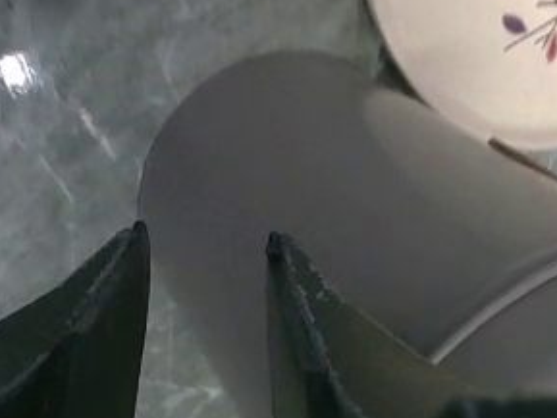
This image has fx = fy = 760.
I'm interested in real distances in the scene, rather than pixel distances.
> Report the point-to-point distance between the spot at <372, 170> and the spot at <16, 10>.
Around 11.4 centimetres
> What is the depth value of the spot at <498, 10>?
Around 27.7 centimetres
> Calculate the distance from the spot at <436, 197> to the spot at <116, 193>.
Around 12.5 centimetres
> I want to know how far the spot at <403, 47> is from the spot at <453, 16>.
Around 2.5 centimetres
> What depth does the camera see the spot at <453, 16> at?
Around 27.0 centimetres
> Please tell me the depth of the spot at <403, 47> as seen from the camera.
Around 26.1 centimetres
> distance camera the spot at <372, 170>
Around 18.0 centimetres
